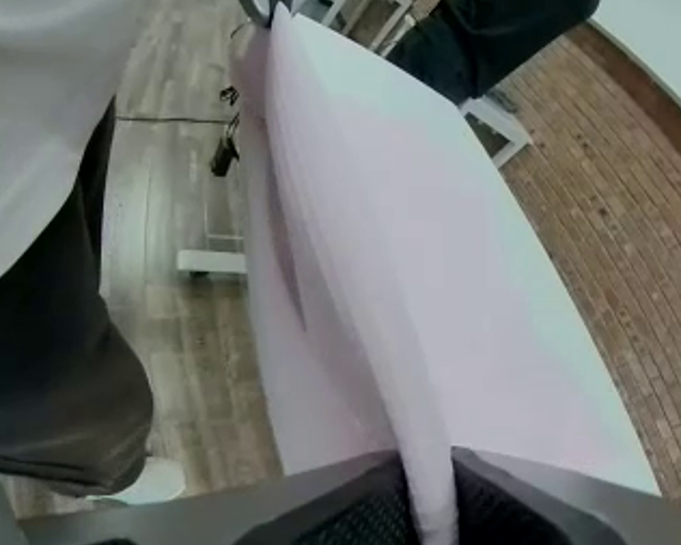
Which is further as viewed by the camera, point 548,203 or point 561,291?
point 548,203

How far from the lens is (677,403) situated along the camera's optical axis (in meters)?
0.798

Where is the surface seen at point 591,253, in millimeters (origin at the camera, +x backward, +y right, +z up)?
(-1181, 1120, 107)

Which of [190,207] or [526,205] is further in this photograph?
[526,205]

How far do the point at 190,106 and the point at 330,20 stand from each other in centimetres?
169.9

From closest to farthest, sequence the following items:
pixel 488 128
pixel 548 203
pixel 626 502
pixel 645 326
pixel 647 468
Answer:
pixel 626 502
pixel 647 468
pixel 645 326
pixel 548 203
pixel 488 128

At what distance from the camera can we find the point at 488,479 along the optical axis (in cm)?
7.3

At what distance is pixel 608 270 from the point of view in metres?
1.110

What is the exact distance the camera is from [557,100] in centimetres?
131.6

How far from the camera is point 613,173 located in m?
1.088

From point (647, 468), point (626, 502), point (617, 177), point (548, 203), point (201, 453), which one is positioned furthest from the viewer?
point (548, 203)

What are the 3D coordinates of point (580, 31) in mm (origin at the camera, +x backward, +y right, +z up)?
(-1164, 1131, 1304)

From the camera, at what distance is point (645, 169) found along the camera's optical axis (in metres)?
0.959

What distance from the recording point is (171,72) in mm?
1625

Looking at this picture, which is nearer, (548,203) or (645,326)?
(645,326)

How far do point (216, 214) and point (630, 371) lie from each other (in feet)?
6.057

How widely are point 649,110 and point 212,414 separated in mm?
2011

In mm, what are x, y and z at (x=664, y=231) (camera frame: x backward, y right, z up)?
(-894, 1287, 199)

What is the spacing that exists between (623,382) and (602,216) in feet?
2.554

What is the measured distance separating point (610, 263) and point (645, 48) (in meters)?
0.990

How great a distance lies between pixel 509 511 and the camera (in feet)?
0.204

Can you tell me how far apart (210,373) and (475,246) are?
2.789 ft

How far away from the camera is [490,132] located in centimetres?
161.2
